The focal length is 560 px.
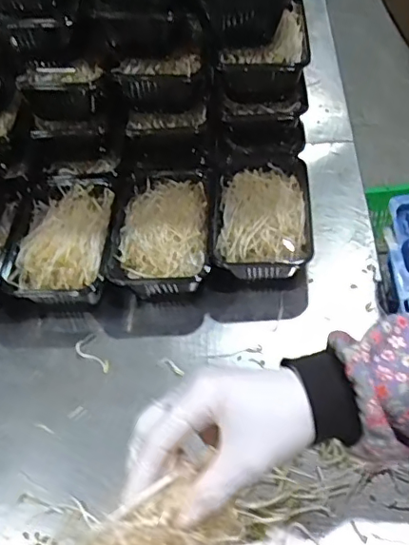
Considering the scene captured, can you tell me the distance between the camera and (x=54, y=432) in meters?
0.62

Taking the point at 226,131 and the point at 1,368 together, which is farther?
the point at 226,131

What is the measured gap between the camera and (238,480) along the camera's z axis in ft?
1.06

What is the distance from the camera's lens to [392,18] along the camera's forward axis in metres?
2.33

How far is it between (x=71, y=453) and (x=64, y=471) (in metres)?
0.02

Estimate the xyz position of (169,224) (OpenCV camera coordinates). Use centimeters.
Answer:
(-4.2, -5.9, 69.4)

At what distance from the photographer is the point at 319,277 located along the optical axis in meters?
0.69

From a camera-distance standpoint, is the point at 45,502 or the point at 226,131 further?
the point at 226,131

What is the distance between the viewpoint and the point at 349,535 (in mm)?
524

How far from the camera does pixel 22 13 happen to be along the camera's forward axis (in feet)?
2.08

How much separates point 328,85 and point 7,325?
62.7 cm

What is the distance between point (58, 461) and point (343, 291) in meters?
0.38

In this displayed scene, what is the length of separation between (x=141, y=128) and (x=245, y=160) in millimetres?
142

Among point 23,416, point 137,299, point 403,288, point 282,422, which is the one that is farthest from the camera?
point 137,299

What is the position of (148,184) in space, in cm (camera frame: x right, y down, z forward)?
(-7.3, -11.8, 74.9)

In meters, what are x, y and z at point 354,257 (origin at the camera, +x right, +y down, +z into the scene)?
(0.195, -0.020, 0.707)

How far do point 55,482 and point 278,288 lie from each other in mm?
333

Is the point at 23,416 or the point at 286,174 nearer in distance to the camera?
the point at 23,416

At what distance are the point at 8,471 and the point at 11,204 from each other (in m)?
0.34

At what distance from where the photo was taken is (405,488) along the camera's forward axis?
20.81 inches

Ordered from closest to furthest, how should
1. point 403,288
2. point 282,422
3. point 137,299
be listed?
point 282,422 → point 403,288 → point 137,299

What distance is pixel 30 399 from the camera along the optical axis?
2.127ft

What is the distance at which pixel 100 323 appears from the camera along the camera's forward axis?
2.293 feet
